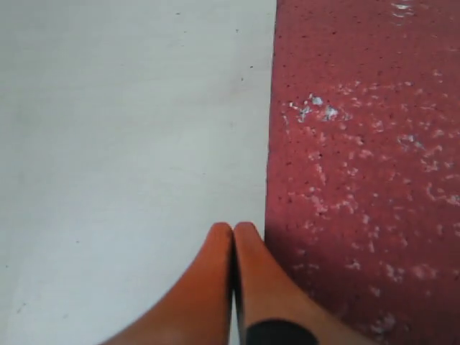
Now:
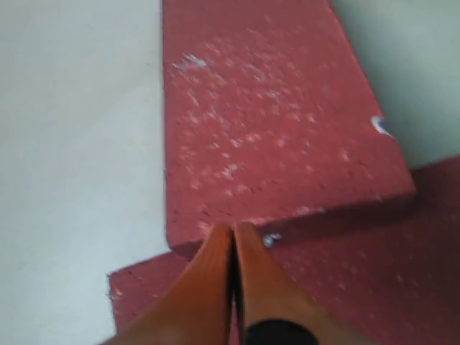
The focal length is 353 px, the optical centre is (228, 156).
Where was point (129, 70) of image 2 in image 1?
[221, 76]
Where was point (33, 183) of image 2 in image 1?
[63, 186]
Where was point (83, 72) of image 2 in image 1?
[161, 63]
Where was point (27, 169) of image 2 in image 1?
[60, 166]
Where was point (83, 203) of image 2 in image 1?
[122, 232]
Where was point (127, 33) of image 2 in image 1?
[227, 31]
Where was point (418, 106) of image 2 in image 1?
out of view
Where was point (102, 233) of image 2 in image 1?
[138, 284]
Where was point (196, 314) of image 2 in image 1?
on the gripper
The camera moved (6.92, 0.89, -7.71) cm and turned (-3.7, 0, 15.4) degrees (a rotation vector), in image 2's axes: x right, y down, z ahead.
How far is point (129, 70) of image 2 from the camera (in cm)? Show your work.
In image 1: (221, 76)
Lens distortion: small
Without the rotation = (221, 76) rotated by (3.7, 0, -15.4) degrees = (196, 57)
Shift in x = 196 - 129 = 67 px
Pixels from centre = 196 - 228 = -32 px
Depth = (focal length * move right - pixels from centre * move ahead) / shift = (353 * 6.92 - (-32) * (-7.71)) / 67 = (2442.76 - 246.72) / 67 = 2196.04 / 67 = 32.8 cm
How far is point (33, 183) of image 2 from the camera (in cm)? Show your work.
In image 1: (63, 186)
Lens distortion: small
Without the rotation = (63, 186) rotated by (3.7, 0, -15.4) degrees = (75, 206)
Shift in x = 75 - 33 = 42 px
Pixels from centre = 75 - 228 = -153 px
Depth = (focal length * move right - pixels from centre * move ahead) / shift = (353 * 6.92 - (-153) * (-7.71)) / 42 = (2442.76 - 1179.63) / 42 = 1263.13 / 42 = 30.1 cm
